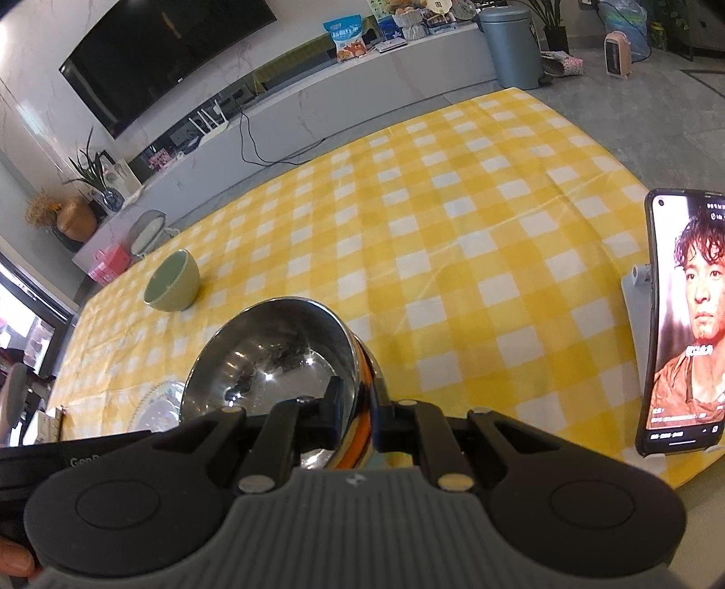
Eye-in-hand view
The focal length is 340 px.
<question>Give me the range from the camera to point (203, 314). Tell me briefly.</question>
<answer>The distance from the camera to point (203, 314) is 17.1 in.</answer>
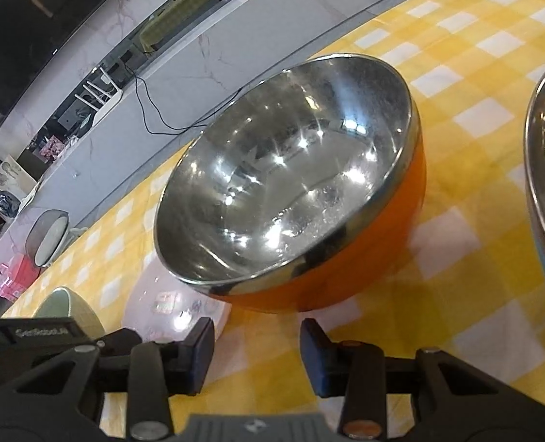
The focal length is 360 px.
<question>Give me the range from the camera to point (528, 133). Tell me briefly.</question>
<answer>The distance from the camera to point (528, 133) is 3.2 in.</answer>
